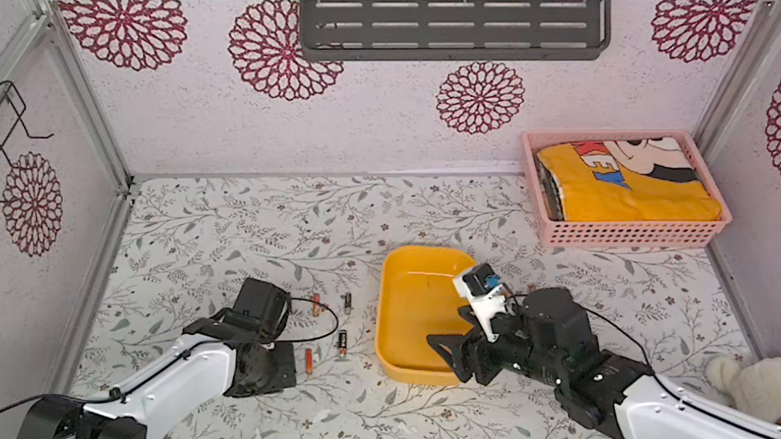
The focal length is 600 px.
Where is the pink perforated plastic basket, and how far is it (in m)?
(592, 189), 1.087 m
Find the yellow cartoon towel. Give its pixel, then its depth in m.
(629, 179), 1.135 m
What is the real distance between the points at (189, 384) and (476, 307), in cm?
35.2
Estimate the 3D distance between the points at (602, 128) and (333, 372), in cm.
72.7
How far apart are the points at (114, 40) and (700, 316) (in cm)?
112.6
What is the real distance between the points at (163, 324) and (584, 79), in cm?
88.6
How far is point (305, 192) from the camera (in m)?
1.221
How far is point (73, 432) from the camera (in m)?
0.485
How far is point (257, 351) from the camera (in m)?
0.692
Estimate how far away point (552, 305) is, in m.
0.658
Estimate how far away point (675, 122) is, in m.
1.199
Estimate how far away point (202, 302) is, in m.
1.051
